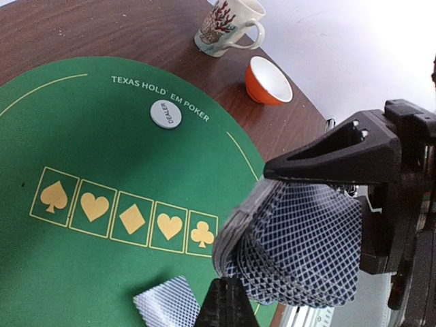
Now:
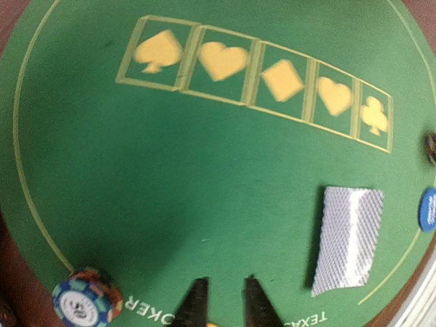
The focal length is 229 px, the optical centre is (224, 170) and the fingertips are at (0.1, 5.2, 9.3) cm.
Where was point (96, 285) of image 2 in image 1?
out of view
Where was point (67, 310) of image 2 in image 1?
out of view
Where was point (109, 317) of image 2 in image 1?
out of view
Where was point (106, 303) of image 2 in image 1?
out of view
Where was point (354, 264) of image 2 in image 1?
out of view
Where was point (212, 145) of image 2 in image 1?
[88, 263]
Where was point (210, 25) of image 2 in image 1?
[87, 179]
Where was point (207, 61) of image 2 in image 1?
[84, 207]
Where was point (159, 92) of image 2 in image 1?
[55, 227]
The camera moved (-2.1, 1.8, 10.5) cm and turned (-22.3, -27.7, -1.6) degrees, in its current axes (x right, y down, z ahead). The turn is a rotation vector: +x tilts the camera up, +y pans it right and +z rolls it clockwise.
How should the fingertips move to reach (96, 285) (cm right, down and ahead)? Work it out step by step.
Match in image 1: out of view, so can't triangulate
Depth ≈ 11.6 cm
Right of the camera ≈ -8.0 cm
Down from the camera ≈ 7.2 cm
Offset = (right, down, depth) − fingertips = (-8.0, 7.2, 11.6) − (0.1, 5.2, 9.3) = (-8.1, 2.0, 2.3) cm
Would closing now pinch that exact spot? no
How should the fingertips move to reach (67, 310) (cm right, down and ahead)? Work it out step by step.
Match in image 1: out of view, so can't triangulate
Depth ≈ 10.3 cm
Right of the camera ≈ -10.0 cm
Down from the camera ≈ 8.9 cm
Offset = (right, down, depth) − fingertips = (-10.0, 8.9, 10.3) − (0.1, 5.2, 9.3) = (-10.1, 3.7, 1.0) cm
Would closing now pinch that exact spot? no
